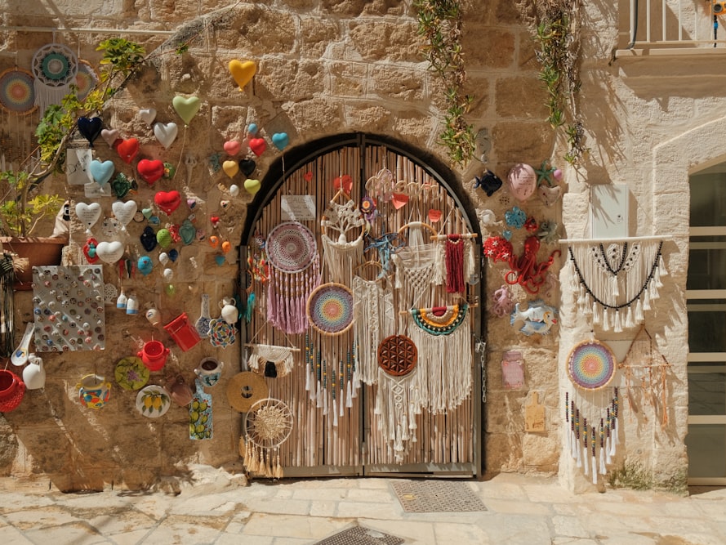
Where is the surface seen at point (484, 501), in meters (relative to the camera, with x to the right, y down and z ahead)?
(0.74, 1.39, 4.31)

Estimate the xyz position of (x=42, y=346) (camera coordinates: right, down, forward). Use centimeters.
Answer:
(-191, 44, 420)

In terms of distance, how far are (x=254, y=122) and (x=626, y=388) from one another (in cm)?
285

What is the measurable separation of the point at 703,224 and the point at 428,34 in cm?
217

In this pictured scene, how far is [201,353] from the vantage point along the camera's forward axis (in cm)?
441

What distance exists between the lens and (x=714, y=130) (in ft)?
14.3

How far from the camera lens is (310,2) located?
4.34 m

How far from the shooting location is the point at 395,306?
460 centimetres

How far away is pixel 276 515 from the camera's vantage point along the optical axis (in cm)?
402

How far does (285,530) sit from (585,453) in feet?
6.35

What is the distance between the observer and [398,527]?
3.91 m

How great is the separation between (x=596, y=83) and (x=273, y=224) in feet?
7.19

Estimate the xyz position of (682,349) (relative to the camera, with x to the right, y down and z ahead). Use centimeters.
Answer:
(199, 48, 444)

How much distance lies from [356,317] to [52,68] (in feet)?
7.91

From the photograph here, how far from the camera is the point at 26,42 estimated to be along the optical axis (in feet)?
14.1

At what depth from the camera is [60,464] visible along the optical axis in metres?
4.30

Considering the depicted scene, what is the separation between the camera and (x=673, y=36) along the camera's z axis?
4.47 metres

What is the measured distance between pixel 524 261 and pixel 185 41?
248cm
